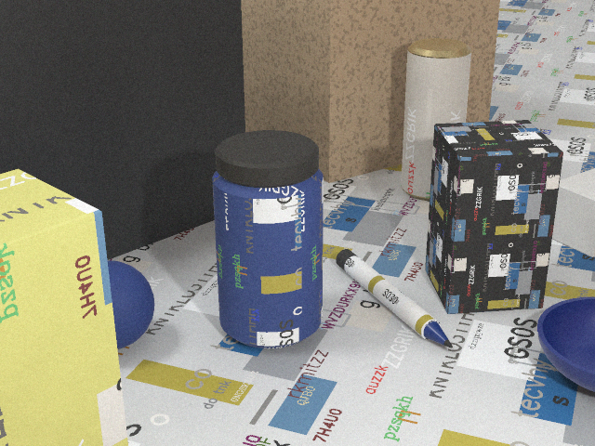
* **Euclidean the can at pixel x=431, y=104–the box at pixel x=491, y=215:** 0.19 m
* **true distance pixel x=573, y=151 to the jar at pixel x=269, y=237:** 0.47 m
* **nearer of the marker at pixel x=392, y=297 and the can at pixel x=431, y=104:** the marker
* **dist the marker at pixel x=392, y=297 to pixel x=420, y=182:** 0.19 m
* **closest between pixel x=229, y=235 and pixel x=180, y=81:** pixel x=229, y=235
* **Distance (pixel x=229, y=235, pixel x=112, y=330):** 0.17 m
